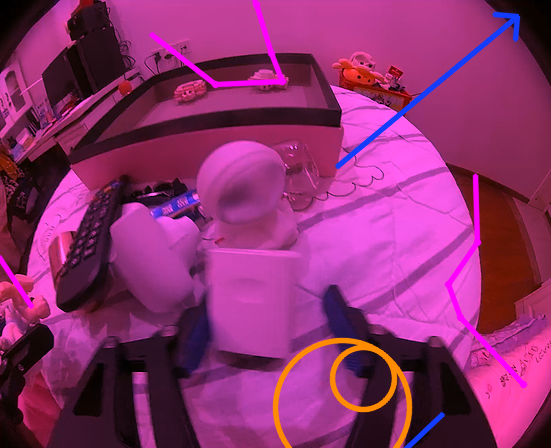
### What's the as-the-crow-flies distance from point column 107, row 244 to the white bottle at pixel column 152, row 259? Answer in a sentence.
Point column 107, row 244 and the white bottle at pixel column 152, row 259 are 3.0 cm apart.

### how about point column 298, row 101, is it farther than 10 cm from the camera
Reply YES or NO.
YES.

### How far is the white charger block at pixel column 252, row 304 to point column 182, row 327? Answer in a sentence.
As the crow flies, the white charger block at pixel column 252, row 304 to point column 182, row 327 is 3.2 cm.

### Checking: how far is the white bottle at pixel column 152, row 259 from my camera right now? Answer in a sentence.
The white bottle at pixel column 152, row 259 appears at a camera distance of 9.3 cm.

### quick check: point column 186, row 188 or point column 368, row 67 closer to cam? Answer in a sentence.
Measured from the camera, the closer of point column 186, row 188 and point column 368, row 67 is point column 186, row 188.

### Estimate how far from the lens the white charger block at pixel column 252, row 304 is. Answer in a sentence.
From where the picture was taken, the white charger block at pixel column 252, row 304 is about 8.9 cm away.

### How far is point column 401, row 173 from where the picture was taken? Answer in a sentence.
Point column 401, row 173 lies at roughly 16.2 cm from the camera.

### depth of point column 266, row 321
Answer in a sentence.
From where the picture was taken, point column 266, row 321 is about 8.8 cm away.

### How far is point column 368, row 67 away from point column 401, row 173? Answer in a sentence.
The vector from point column 368, row 67 to point column 401, row 173 has a length of 81.5 cm.

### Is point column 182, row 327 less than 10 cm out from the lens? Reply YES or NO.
YES.

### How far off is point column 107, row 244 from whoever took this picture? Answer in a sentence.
Point column 107, row 244 appears at a camera distance of 8.9 cm.

